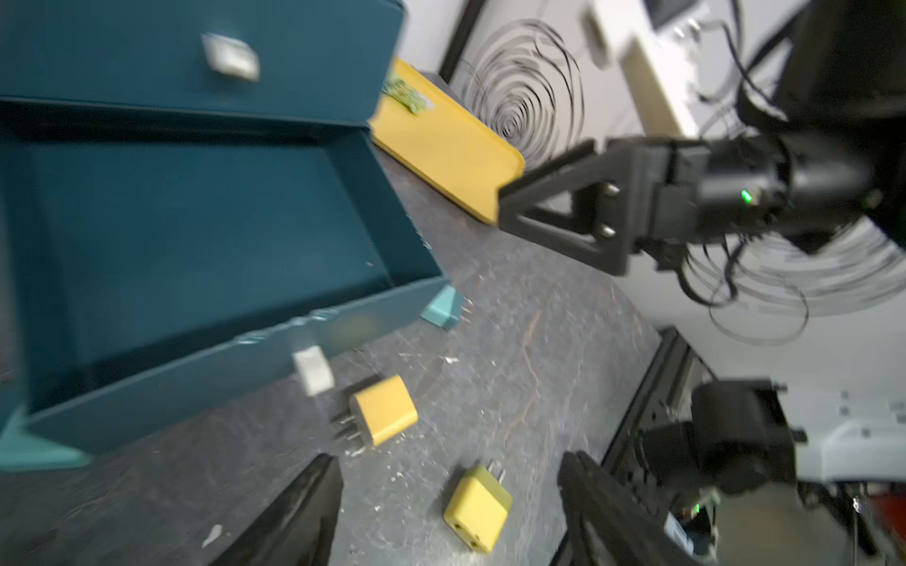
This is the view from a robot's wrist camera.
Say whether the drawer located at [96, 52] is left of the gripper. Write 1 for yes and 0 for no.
1

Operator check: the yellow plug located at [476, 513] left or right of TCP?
Right, as far as I can tell.

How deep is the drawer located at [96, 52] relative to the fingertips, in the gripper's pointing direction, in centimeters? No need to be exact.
10 centimeters forward.

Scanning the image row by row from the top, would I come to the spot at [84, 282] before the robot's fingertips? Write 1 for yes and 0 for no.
1.

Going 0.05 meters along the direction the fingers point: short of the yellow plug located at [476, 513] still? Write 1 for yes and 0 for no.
1

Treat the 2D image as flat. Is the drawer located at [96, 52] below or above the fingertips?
The drawer located at [96, 52] appears above the fingertips in the 2D image.

